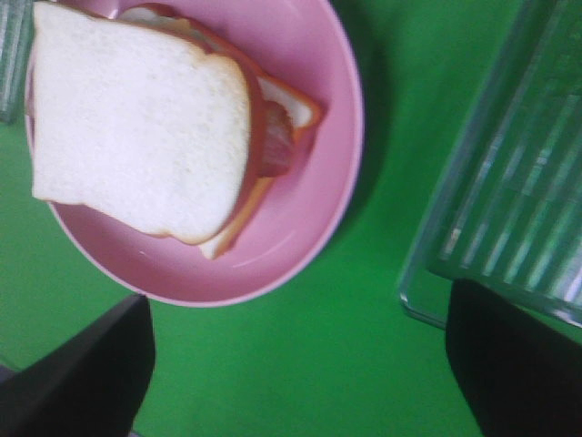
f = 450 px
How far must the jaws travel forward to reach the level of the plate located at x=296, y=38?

15.3 cm.

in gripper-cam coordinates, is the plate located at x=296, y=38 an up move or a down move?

Up.

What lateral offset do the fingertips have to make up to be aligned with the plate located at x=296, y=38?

0.6 cm right.

